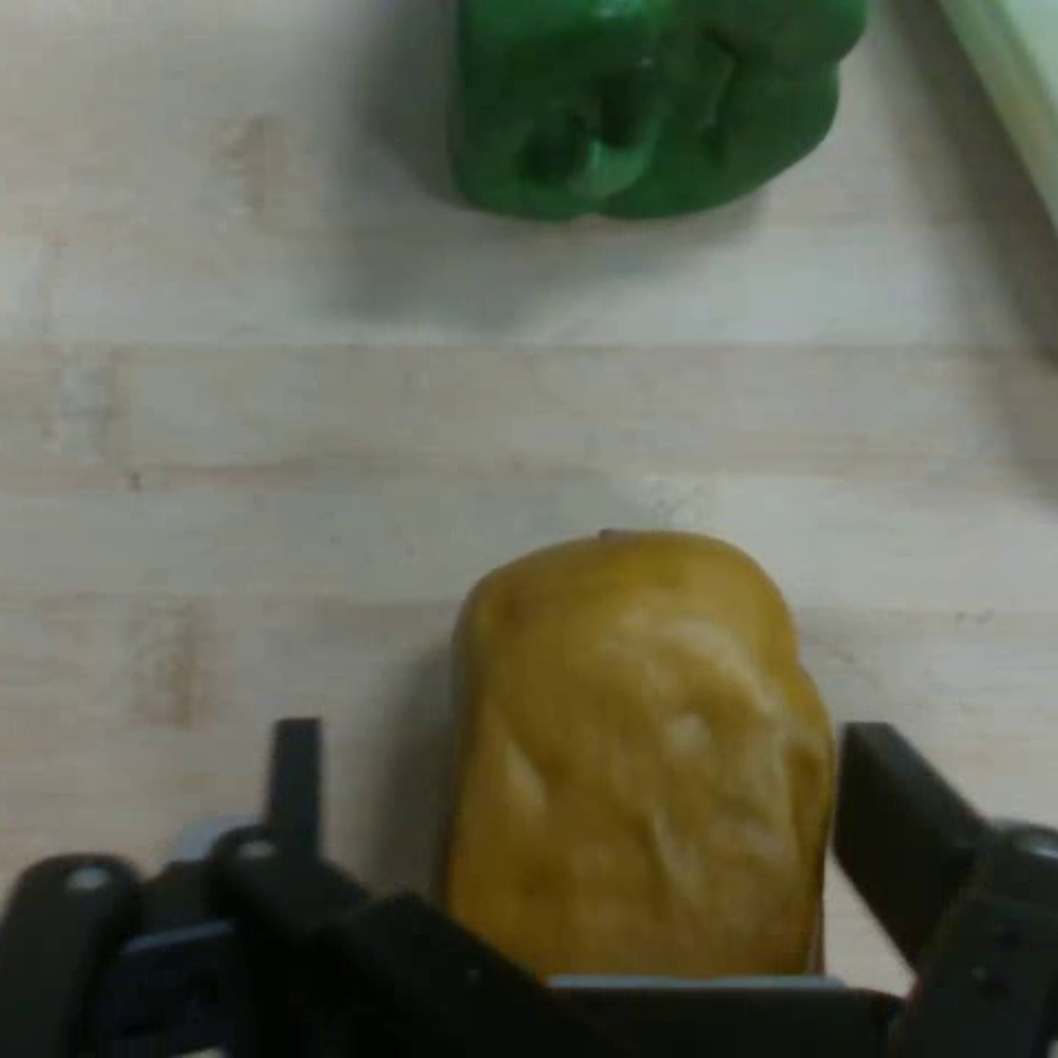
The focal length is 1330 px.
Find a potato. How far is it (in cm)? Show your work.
Position in the image: (633, 664)
Endpoints: (457, 754), (834, 754)
Apparent size = 834 − 457 = 377 px
Physical size ≈ 4.7 cm
Depth = focal length × physical size / apparent size = 1330 × 4.7 / 377 = 16.6 cm
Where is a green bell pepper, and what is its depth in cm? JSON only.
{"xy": [646, 100], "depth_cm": 20.6}
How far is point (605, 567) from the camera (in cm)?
18.0
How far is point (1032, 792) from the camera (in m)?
0.218
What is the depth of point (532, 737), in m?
0.171
